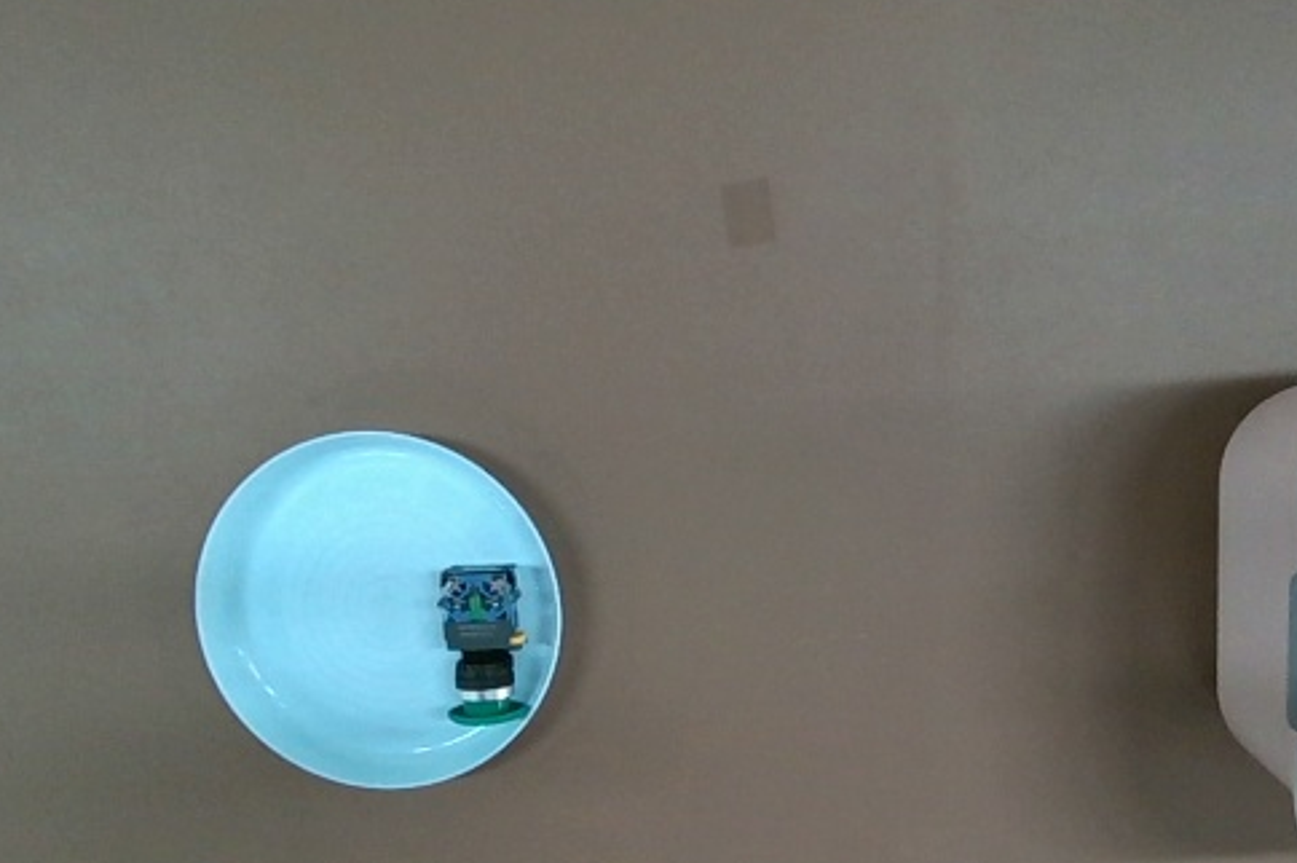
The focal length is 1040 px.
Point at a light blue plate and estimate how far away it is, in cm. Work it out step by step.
Location: (325, 558)
Edge pixels: (196, 609), (558, 609)
Size in pixels = 558 - 196 = 362 px
Real size ~ 18.2 cm
Distance = focal length * real size / size in pixels = 1040 * 18.2 / 362 = 52.3 cm
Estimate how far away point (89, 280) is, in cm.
50.5
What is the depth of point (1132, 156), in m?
0.492
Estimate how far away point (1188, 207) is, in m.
0.496
